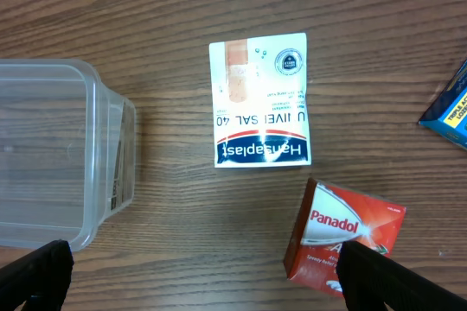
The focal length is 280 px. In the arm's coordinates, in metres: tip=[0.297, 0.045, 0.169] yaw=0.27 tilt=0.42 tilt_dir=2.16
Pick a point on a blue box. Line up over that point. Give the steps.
Blue box: pixel (451, 116)
Where the gripper would land: (227, 185)
Gap right in the picture ~ 0.172 m
Gap up in the picture ~ 0.061 m
Picture right, in the arm's axes = (cos(yaw), sin(yaw)) = (cos(0.27), sin(0.27)) = (0.964, 0.267)
Picture up, in the arm's axes = (-sin(yaw), cos(yaw)) = (-0.267, 0.964)
Move = gap right * picture right + gap up * picture up = 0.172 * (0.964, 0.267) + 0.061 * (-0.267, 0.964) = (0.150, 0.105) m
New position = tip + move = (0.297, 0.045) + (0.150, 0.105) = (0.447, 0.150) m
Distance to move = sqrt(0.150**2 + 0.105**2) = 0.183 m
Lined up to begin with (within 0.02 m)? 0.183 >= 0.02, so no
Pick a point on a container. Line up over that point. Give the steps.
Container: pixel (31, 126)
Where the gripper would land: (227, 185)
Gap right in the picture ~ -0.216 m
Gap up in the picture ~ 0.059 m
Picture right, in the arm's axes = (cos(yaw), sin(yaw)) = (cos(0.27), sin(0.27)) = (0.964, 0.267)
Picture up, in the arm's axes = (-sin(yaw), cos(yaw)) = (-0.267, 0.964)
Move = gap right * picture right + gap up * picture up = -0.216 * (0.964, 0.267) + 0.059 * (-0.267, 0.964) = (-0.224, -0.001) m
New position = tip + move = (0.297, 0.045) + (-0.224, -0.001) = (0.073, 0.044) m
Distance to move = sqrt((-0.224)**2 + (-0.001)**2) = 0.224 m
Lined up to begin with (within 0.02 m)? 0.224 >= 0.02, so no
